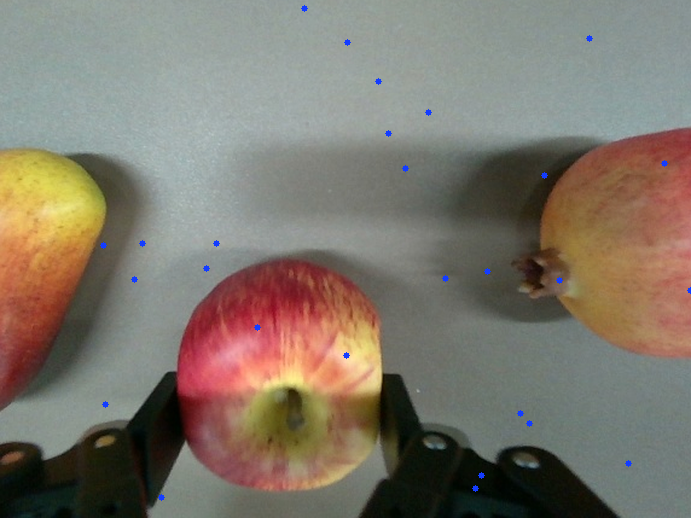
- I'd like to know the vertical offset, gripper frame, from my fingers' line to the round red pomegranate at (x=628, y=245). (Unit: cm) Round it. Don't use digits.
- Up six centimetres
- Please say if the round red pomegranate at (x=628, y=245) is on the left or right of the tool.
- Right
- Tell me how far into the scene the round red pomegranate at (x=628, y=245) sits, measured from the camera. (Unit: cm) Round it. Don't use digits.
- Thirteen centimetres
